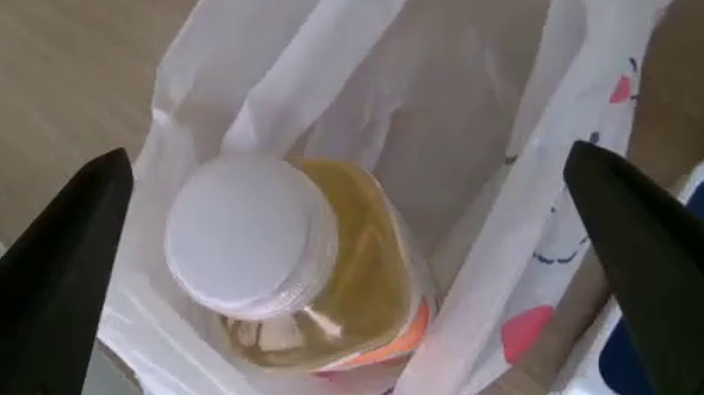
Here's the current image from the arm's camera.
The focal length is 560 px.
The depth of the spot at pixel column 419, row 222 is 278 millimetres.
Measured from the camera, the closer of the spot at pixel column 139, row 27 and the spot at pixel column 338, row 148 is the spot at pixel column 338, row 148.
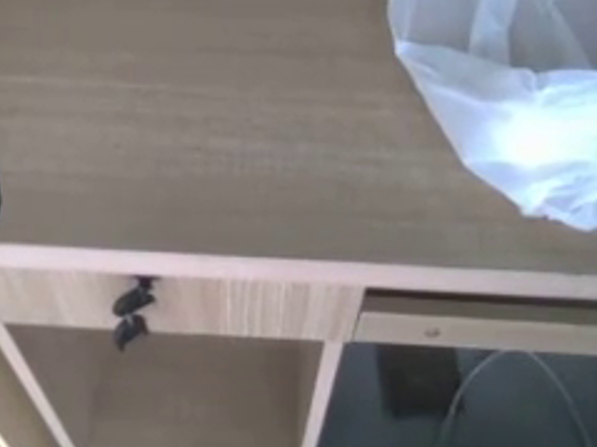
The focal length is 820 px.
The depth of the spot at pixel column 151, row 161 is 514 millimetres.
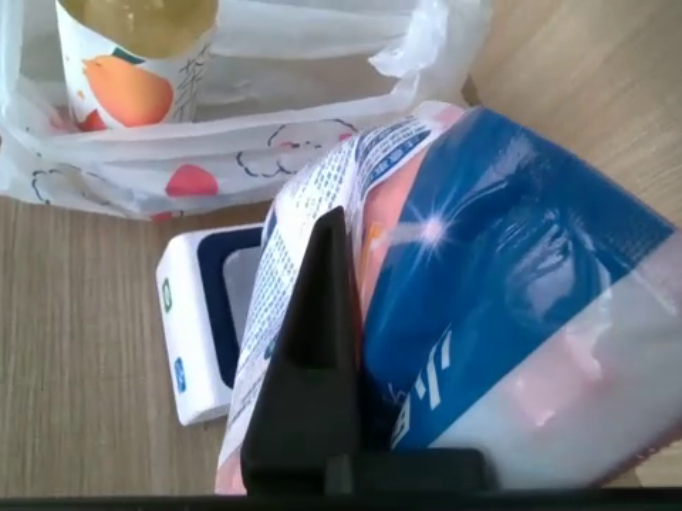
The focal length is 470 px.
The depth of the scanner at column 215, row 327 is 222 millimetres.
